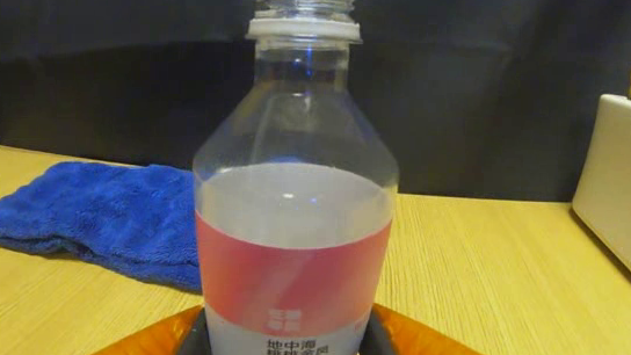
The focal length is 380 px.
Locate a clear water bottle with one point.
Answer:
[294, 226]

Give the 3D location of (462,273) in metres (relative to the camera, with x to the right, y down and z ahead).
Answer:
(0.123, 0.091, 0.285)

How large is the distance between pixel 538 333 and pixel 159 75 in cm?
47.9

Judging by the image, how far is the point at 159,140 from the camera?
1.475 feet

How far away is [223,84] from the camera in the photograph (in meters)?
0.405

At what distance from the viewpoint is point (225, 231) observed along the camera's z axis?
88 millimetres

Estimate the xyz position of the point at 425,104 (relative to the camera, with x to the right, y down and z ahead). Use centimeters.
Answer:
(12.2, -8.9, 39.2)

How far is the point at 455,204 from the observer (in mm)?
417

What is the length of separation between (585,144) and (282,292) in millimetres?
470

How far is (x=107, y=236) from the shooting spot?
0.835ft

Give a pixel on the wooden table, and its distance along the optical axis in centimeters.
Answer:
(523, 284), 26.1 centimeters

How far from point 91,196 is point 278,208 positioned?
0.285 meters

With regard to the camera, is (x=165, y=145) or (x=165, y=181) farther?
(x=165, y=145)

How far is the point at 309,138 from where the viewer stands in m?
0.090

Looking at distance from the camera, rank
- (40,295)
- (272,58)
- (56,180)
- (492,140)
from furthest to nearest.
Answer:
(492,140) → (56,180) → (40,295) → (272,58)

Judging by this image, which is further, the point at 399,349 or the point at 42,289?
the point at 42,289

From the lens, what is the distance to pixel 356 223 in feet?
0.294

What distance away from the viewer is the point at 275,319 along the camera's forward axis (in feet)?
0.306

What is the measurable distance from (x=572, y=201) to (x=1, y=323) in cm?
58.1
